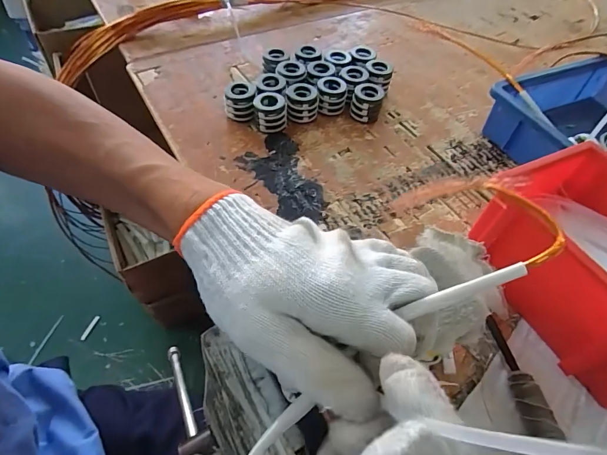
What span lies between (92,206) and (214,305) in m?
1.08

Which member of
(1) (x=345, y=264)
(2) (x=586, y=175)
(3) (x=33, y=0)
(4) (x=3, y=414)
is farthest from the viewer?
(3) (x=33, y=0)

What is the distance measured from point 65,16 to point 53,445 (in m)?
1.51

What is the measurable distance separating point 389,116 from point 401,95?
0.274 ft

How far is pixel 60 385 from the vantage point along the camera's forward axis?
0.41m

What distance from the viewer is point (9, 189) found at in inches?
53.72

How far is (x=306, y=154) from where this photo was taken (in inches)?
21.15

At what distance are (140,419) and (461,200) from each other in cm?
48.4

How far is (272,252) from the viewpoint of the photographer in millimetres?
198

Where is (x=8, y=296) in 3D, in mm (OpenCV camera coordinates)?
(-980, 230, 1216)

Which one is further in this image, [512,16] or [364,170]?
[512,16]

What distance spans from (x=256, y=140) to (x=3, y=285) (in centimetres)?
120.6

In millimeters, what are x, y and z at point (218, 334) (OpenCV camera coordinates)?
(-57, 72, 246)

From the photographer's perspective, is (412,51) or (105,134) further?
(412,51)

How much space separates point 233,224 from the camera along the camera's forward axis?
20.8 centimetres

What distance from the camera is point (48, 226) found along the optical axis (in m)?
1.35

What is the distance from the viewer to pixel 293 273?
18.9 cm

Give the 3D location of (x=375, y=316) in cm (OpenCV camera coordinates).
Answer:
(3.7, 4.5, 18.7)

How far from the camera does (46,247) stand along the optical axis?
1.32 m

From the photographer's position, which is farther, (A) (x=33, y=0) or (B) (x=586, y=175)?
(A) (x=33, y=0)

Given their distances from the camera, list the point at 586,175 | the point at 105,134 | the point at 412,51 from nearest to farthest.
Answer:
the point at 105,134
the point at 586,175
the point at 412,51

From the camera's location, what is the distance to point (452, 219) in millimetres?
490

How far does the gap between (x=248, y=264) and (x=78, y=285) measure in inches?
51.28
